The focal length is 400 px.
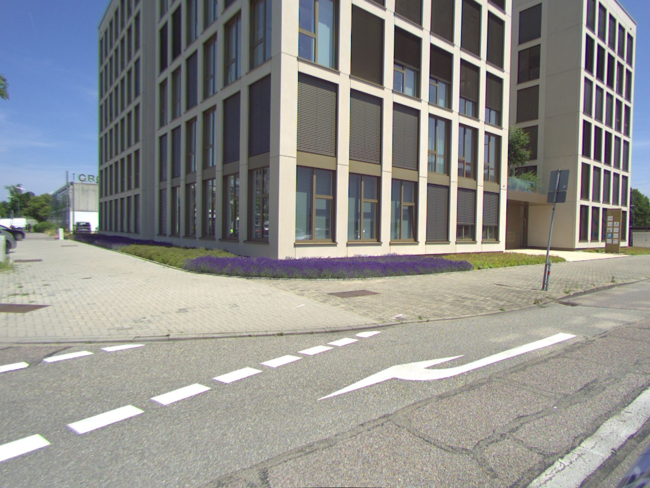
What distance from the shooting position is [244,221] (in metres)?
17.7

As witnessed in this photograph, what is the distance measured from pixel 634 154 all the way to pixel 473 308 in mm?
44721

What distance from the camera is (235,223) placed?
19101mm

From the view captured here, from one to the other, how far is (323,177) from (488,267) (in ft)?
26.7

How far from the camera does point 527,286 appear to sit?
12.2 m

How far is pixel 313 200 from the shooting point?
16636 millimetres

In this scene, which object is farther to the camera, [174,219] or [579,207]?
[579,207]

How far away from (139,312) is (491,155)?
24.5 m

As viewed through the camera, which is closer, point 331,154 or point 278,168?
point 278,168

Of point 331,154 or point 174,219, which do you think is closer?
point 331,154

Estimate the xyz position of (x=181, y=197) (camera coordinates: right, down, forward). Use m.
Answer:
(-8.51, -2.64, 24.34)

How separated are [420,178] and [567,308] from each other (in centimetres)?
1215

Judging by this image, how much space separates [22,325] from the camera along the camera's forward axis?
6726mm

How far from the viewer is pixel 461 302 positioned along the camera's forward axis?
9.47 meters

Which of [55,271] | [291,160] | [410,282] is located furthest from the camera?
[291,160]

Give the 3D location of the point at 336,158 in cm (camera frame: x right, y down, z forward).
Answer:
(48, -348, 1707)

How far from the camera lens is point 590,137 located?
34299 mm

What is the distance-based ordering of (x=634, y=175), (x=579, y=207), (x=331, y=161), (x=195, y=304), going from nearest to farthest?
1. (x=195, y=304)
2. (x=331, y=161)
3. (x=579, y=207)
4. (x=634, y=175)

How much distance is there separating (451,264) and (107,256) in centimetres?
1514

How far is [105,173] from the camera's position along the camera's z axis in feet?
147

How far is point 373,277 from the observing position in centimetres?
1292

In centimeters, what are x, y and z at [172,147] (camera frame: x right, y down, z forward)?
(-977, -592, 2621)

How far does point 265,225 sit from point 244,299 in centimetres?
852
